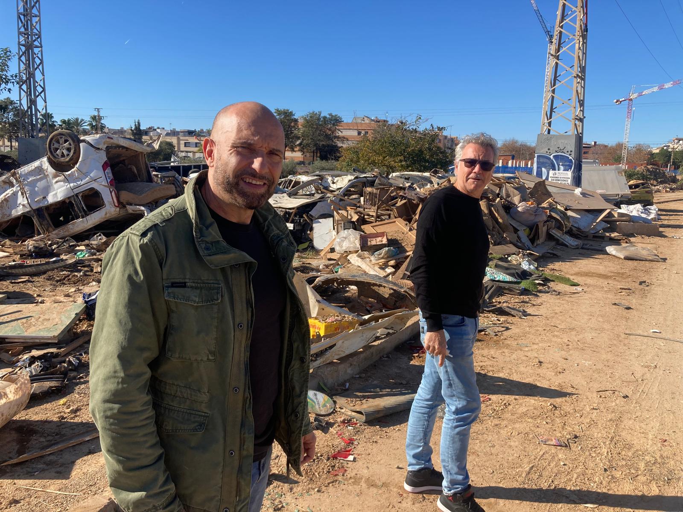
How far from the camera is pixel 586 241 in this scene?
14.7 metres

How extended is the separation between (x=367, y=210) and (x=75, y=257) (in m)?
6.74

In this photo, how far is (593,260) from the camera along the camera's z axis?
11.9 metres

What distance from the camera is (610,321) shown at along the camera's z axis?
7.09 m

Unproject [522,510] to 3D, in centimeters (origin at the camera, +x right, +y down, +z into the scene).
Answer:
(114, 161, 305)

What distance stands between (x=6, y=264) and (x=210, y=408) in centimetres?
989

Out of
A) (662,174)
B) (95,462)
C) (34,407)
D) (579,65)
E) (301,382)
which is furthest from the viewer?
(662,174)

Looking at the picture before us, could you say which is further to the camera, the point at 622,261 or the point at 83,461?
the point at 622,261

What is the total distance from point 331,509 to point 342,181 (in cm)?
1239

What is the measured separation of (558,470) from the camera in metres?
3.47

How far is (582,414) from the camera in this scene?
4281 millimetres

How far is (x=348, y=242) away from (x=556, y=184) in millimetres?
11723

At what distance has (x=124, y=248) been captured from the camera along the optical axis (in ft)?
4.52

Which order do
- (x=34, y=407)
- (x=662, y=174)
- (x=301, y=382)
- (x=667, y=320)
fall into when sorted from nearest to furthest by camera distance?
(x=301, y=382) < (x=34, y=407) < (x=667, y=320) < (x=662, y=174)

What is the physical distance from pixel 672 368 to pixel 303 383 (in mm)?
5157

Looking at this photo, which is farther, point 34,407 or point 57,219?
point 57,219

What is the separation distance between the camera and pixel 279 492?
3.18 metres

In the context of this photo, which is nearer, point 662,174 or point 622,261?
point 622,261

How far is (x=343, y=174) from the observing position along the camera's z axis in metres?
16.4

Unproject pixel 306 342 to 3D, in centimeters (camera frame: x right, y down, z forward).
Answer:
(-14, 35, 192)

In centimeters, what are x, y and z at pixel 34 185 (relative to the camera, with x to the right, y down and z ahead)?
(-707, -162, 1114)

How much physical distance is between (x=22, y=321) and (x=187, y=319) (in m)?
5.40

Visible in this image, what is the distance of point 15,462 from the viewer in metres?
3.40
